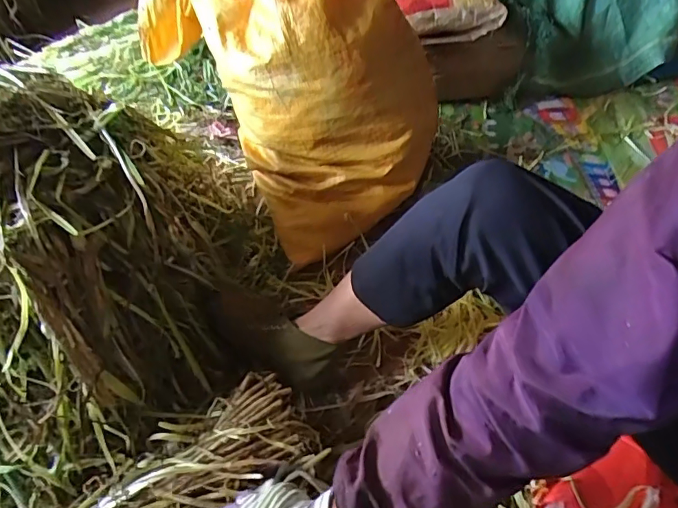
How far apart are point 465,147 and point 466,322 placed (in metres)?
0.506

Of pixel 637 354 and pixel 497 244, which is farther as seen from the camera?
pixel 497 244

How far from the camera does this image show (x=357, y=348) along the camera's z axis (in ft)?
2.589

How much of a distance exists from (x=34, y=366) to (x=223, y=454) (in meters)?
0.244

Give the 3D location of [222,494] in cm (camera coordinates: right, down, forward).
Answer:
(-12.6, 25.9, 53.6)

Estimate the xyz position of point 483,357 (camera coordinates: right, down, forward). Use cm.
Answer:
(11.2, 8.0, 38.1)

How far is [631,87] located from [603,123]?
0.630 ft

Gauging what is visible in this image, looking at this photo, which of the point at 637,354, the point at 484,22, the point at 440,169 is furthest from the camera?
the point at 484,22

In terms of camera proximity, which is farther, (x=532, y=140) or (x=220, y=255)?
(x=532, y=140)

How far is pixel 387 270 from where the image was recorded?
0.562 metres

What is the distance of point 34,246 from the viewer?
0.534 metres

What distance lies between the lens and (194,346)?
691 millimetres

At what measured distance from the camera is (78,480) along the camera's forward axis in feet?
2.006

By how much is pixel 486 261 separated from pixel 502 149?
75.5 centimetres

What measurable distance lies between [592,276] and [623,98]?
115.9cm

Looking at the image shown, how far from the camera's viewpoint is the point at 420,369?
0.764 m

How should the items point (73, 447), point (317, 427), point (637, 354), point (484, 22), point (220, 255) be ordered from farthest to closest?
point (484, 22), point (220, 255), point (317, 427), point (73, 447), point (637, 354)

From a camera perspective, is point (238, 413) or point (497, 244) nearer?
point (497, 244)

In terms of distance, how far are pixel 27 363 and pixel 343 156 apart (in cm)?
54.8

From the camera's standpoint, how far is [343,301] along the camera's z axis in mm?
627

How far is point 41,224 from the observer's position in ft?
1.758

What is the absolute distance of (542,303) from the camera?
0.344 m

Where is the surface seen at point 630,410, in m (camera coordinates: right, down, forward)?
(0.179, 0.096, 0.301)
